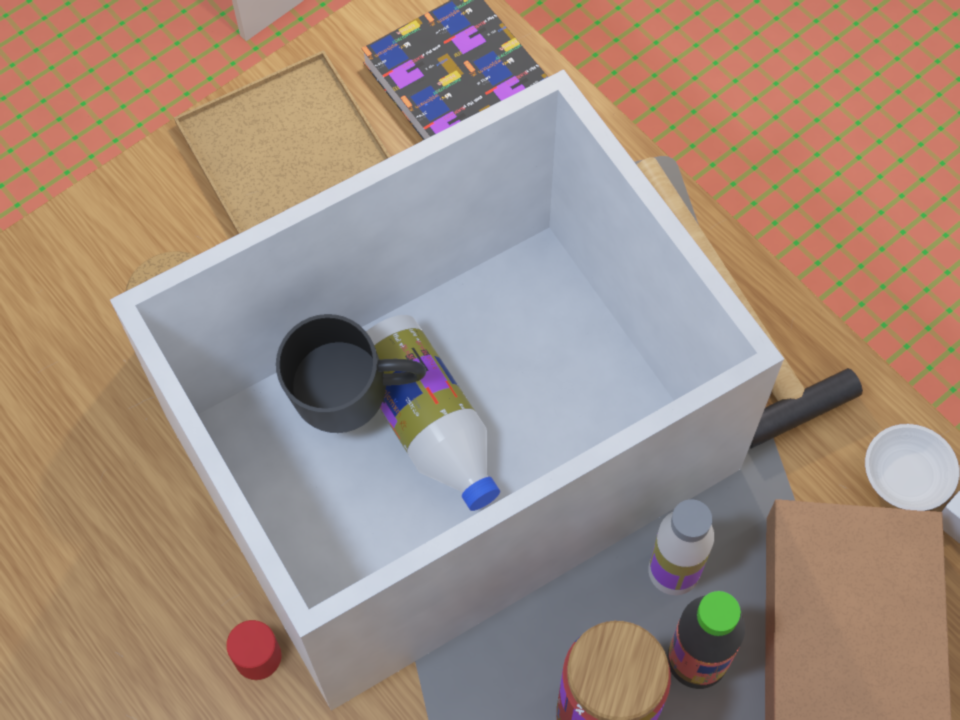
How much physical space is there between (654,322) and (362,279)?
24.9 cm

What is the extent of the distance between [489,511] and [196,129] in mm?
584

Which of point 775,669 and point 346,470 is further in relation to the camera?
point 346,470

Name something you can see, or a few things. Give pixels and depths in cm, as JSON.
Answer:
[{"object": "cylinder", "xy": [253, 650], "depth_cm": 122.6}, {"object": "mug", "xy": [337, 373], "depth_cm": 129.9}]

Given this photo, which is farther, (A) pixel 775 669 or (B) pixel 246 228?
(B) pixel 246 228

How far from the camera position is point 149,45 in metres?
2.264

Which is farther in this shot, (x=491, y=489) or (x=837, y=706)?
(x=491, y=489)

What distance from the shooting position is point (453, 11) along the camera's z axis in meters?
1.513

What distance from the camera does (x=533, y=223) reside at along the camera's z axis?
1.407 m

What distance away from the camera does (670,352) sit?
4.273ft

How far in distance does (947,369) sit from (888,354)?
0.078 metres

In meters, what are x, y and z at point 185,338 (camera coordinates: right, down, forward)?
(-0.234, -0.017, 1.236)

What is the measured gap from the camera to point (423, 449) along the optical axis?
1277 mm

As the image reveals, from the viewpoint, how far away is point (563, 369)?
4.493 feet

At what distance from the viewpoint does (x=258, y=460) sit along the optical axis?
1335 millimetres

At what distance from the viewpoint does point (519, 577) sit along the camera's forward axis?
1.226 meters

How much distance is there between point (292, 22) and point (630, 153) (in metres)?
0.958

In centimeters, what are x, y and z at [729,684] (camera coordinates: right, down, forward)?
(20.1, 26.2, 125.1)
